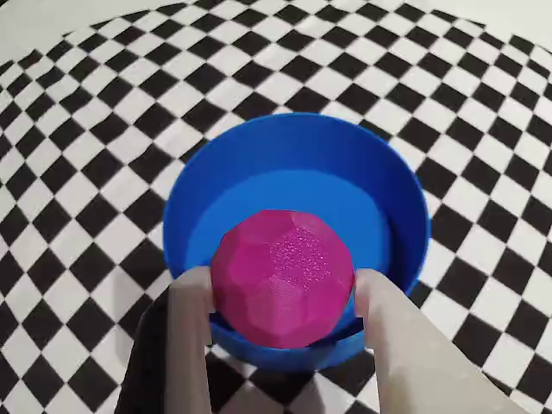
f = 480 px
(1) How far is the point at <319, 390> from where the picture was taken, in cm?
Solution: 17.9 centimeters from the camera.
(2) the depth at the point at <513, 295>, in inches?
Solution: The camera is 7.9 inches from the point at <513, 295>.
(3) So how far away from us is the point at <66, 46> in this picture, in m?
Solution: It's roughly 0.286 meters from the lens.
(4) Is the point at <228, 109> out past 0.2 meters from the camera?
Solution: yes
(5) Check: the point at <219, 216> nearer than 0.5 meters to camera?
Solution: yes
